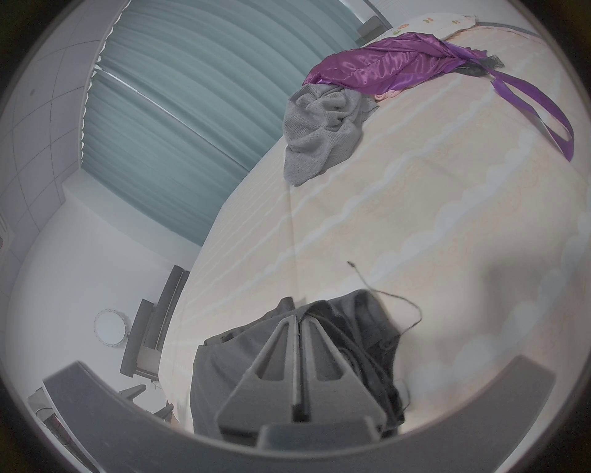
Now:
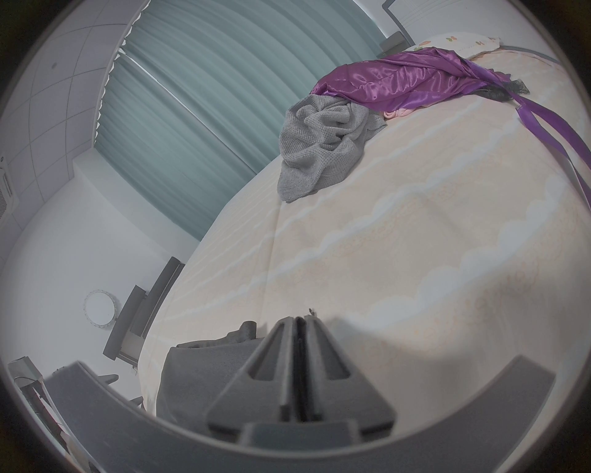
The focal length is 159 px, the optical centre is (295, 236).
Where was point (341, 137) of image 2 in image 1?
[341, 119]
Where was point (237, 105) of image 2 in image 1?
[223, 106]
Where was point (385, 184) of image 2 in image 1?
[389, 154]
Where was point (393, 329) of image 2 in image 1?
[425, 254]
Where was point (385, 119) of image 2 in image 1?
[376, 101]
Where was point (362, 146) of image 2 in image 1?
[360, 126]
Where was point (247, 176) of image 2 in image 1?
[240, 175]
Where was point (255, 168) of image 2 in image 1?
[247, 166]
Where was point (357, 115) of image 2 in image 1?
[352, 99]
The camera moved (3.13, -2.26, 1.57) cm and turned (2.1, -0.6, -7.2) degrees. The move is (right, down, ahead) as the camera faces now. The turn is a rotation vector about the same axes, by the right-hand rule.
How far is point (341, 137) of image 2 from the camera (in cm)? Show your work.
Match in image 1: (341, 119)
Lens distortion: too large to triangulate
Depth ≈ 20.3 cm
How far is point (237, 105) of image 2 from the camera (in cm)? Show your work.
Match in image 1: (223, 106)
Lens distortion: too large to triangulate
Depth ≈ 110.3 cm
